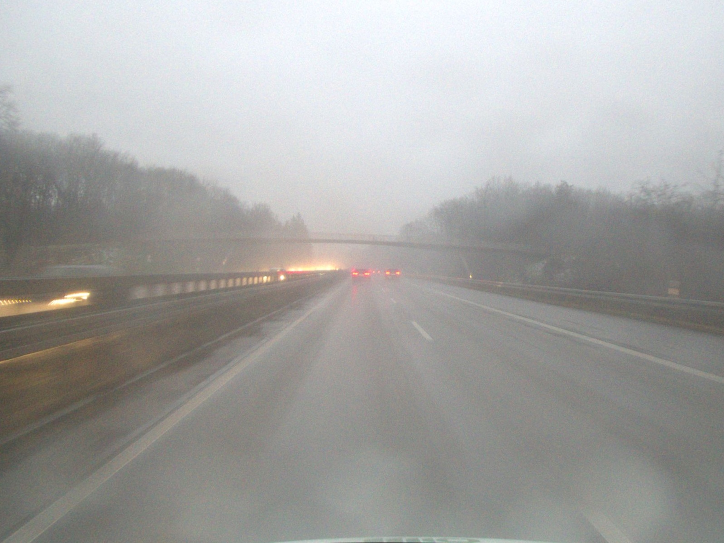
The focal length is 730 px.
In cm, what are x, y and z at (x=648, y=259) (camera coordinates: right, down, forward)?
(924, -37, 2327)

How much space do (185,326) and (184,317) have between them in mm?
1096

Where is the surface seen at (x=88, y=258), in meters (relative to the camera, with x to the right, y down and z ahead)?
(-7.06, -0.32, 19.07)

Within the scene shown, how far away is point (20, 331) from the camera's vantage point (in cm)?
885

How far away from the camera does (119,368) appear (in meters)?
9.63

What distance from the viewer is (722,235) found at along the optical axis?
5739 cm

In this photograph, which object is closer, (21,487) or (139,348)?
(21,487)

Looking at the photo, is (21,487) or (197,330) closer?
(21,487)

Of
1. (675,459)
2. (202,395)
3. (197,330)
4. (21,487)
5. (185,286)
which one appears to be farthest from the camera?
(185,286)

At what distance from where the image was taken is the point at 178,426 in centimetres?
736

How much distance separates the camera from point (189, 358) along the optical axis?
39.5ft

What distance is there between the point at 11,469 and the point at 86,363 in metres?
4.81

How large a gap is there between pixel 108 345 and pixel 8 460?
600cm

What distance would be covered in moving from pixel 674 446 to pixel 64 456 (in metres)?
5.19

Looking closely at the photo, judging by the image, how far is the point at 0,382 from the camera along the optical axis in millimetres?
8285

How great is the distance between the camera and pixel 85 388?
8.20m

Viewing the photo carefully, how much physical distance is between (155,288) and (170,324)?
4.79 ft

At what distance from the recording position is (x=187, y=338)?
1363 cm

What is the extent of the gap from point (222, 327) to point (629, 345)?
28.6 feet

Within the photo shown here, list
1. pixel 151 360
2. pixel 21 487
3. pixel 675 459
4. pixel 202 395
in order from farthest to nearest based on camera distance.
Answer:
pixel 151 360 > pixel 202 395 > pixel 675 459 > pixel 21 487

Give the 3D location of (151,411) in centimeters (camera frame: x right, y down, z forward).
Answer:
(-229, 145, 804)

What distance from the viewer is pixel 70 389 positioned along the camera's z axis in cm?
798

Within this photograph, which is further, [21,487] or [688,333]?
[688,333]
